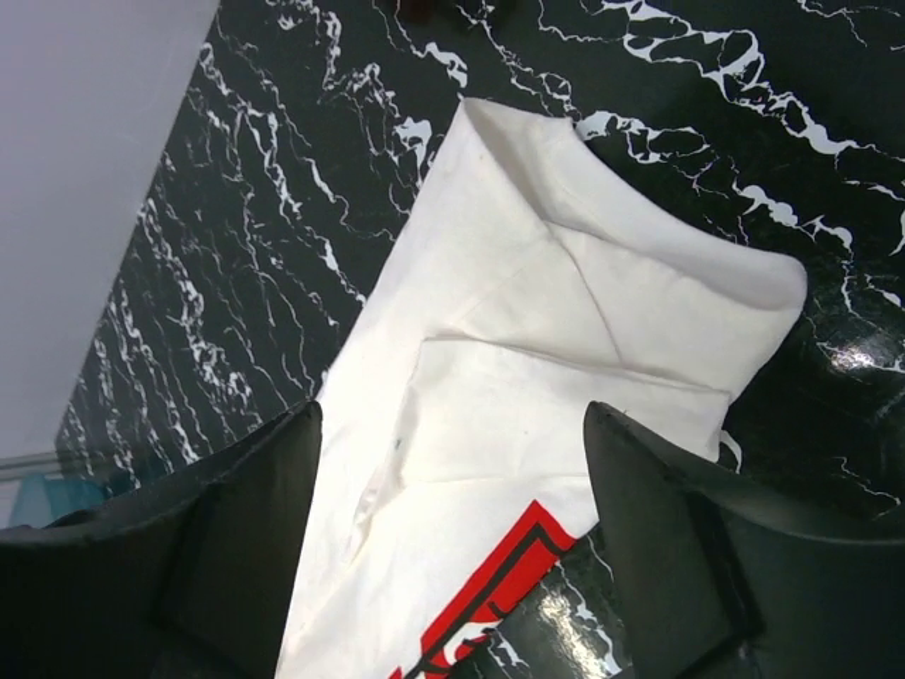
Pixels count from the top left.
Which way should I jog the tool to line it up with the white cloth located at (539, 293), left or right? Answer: right
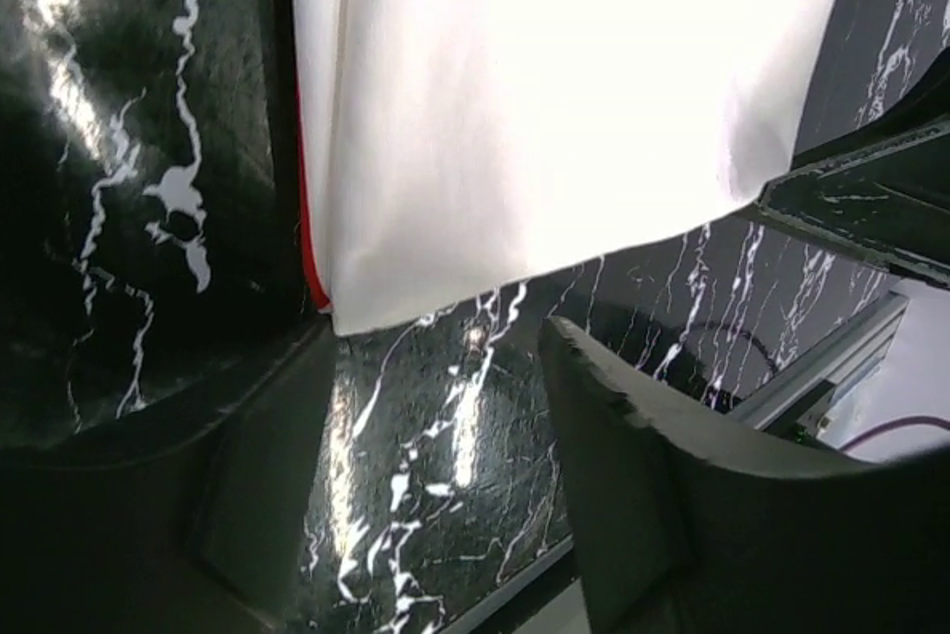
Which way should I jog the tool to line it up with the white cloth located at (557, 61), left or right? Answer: right
